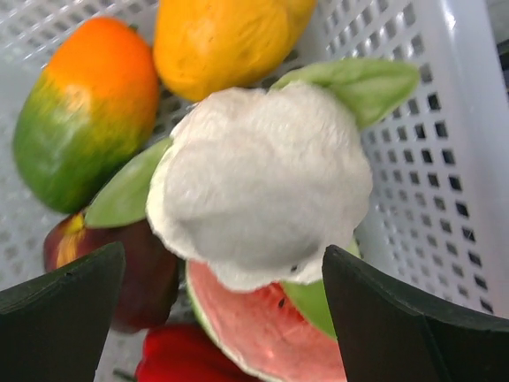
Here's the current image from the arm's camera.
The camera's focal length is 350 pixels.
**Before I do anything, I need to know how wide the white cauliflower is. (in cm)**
10.1 cm

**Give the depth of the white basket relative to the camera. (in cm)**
15.0 cm

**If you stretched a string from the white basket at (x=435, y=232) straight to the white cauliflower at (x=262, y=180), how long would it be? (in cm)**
8.0 cm

